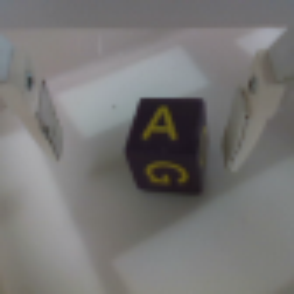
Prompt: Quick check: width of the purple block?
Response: Something like 1.2 in.

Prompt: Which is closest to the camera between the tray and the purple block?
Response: The nearer one is the purple block.

